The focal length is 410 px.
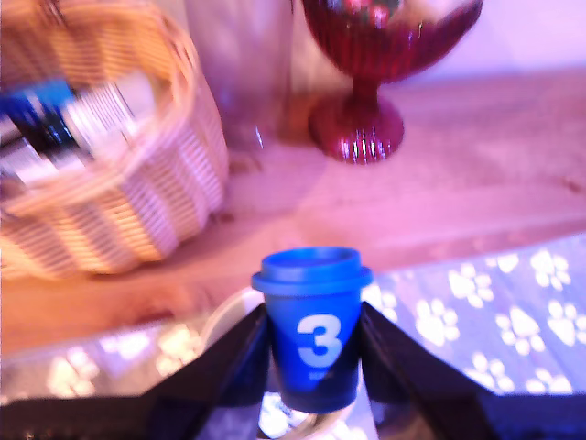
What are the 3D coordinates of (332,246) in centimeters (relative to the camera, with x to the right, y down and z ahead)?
(3.0, 1.8, 33.4)

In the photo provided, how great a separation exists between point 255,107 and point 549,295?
302mm

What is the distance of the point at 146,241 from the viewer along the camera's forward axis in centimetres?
26.3

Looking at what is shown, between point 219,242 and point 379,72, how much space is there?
0.175 meters

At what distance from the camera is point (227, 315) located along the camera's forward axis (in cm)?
22.2

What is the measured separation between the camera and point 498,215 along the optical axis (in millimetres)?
355

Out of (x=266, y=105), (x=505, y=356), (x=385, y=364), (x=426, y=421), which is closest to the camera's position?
(x=426, y=421)

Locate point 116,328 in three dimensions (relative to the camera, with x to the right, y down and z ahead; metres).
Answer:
(-0.126, 0.074, 0.292)

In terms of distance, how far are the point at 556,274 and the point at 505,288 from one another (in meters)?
0.045

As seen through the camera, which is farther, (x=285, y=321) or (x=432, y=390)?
(x=285, y=321)

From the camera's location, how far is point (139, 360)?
27.8 cm

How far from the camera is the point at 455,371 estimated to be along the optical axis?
3.32 inches

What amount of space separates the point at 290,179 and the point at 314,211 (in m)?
0.039

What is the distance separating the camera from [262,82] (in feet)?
1.318

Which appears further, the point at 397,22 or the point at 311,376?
the point at 397,22

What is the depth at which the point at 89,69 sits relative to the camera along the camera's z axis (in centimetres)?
33.9

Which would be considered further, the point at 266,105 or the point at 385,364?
the point at 266,105

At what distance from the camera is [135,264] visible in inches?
11.33

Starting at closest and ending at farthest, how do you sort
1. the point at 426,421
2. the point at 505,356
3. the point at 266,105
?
the point at 426,421 → the point at 505,356 → the point at 266,105

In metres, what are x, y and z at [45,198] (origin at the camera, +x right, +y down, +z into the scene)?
(-0.124, -0.012, 0.205)

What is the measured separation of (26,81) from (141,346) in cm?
23.5

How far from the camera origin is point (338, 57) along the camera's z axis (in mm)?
291
